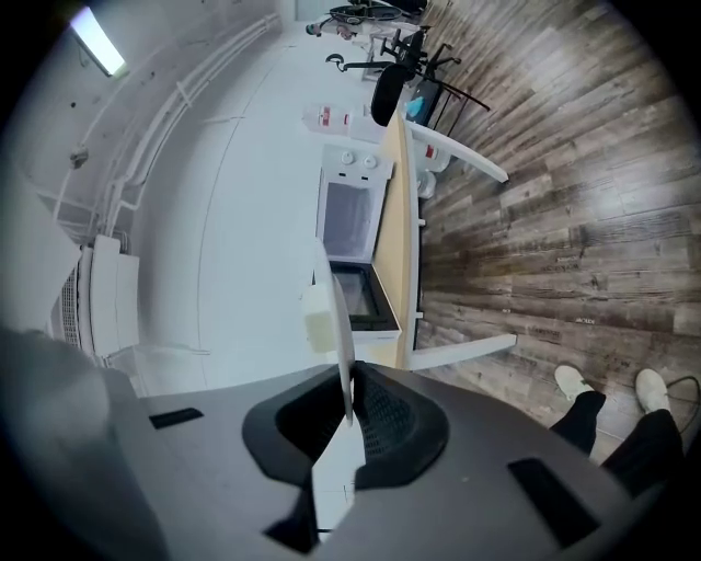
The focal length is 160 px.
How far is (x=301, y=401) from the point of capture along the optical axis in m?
0.062

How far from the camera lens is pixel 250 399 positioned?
0.054 metres

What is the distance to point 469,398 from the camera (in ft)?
0.173

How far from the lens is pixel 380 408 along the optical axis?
73mm

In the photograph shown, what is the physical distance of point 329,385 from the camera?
8.1 cm

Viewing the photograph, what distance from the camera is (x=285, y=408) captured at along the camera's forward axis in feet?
0.175
